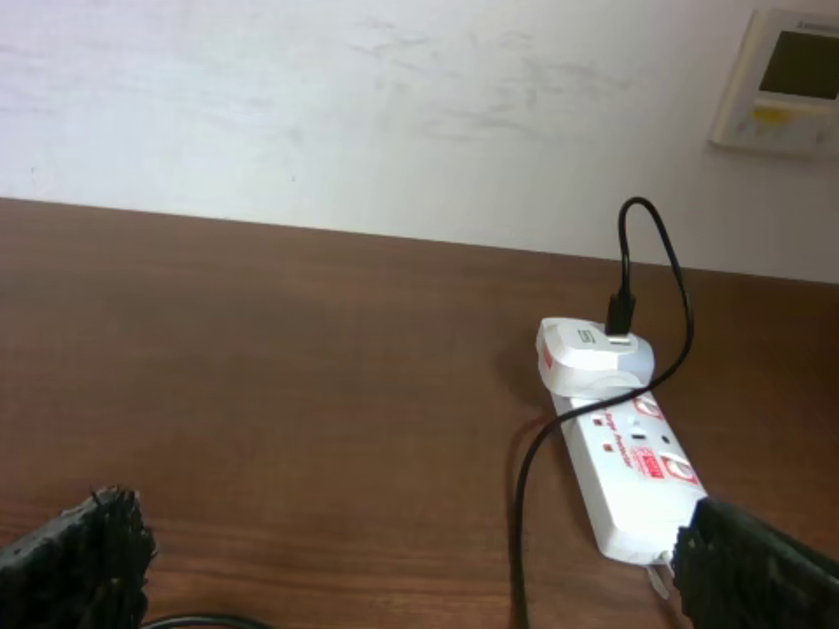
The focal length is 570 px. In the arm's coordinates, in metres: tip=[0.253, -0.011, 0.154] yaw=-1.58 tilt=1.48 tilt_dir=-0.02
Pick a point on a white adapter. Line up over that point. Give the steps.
White adapter: at (591, 350)
Spot straight below the gripper: below the picture
Gap right in the picture: about 0.118 m
Gap up in the picture: about 0.232 m
Picture right, in the arm's axes = (cos(yaw), sin(yaw)) = (cos(-1.58), sin(-1.58)) = (-0.009, -1.000)
Picture up, in the arm's axes = (-sin(yaw), cos(yaw)) = (1.000, -0.009)
Move = gap right * picture right + gap up * picture up = 0.118 * (-0.009, -1.000) + 0.232 * (1.000, -0.009) = (0.231, -0.120) m
Target = tip + move = (0.253, -0.011) + (0.231, -0.120) = (0.484, -0.131) m
Length of the move = sqrt(0.231^2 + (-0.120)^2) = 0.260 m
Already lined up (within 0.02 m)? 0.260 >= 0.02, so no
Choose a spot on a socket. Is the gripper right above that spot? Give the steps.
Socket: at (631, 470)
Spot straight below the gripper: below the picture
Gap right in the picture: about 0.132 m
Gap up in the picture: about 0.162 m
Picture right, in the arm's axes = (cos(yaw), sin(yaw)) = (cos(-1.58), sin(-1.58)) = (-0.009, -1.000)
Picture up, in the arm's axes = (-sin(yaw), cos(yaw)) = (1.000, -0.009)
Move = gap right * picture right + gap up * picture up = 0.132 * (-0.009, -1.000) + 0.162 * (1.000, -0.009) = (0.161, -0.133) m
Target = tip + move = (0.253, -0.011) + (0.161, -0.133) = (0.414, -0.144) m
Length of the move = sqrt(0.161^2 + (-0.133)^2) = 0.209 m
Lined up (within 0.02 m)? 0.209 >= 0.02, so no
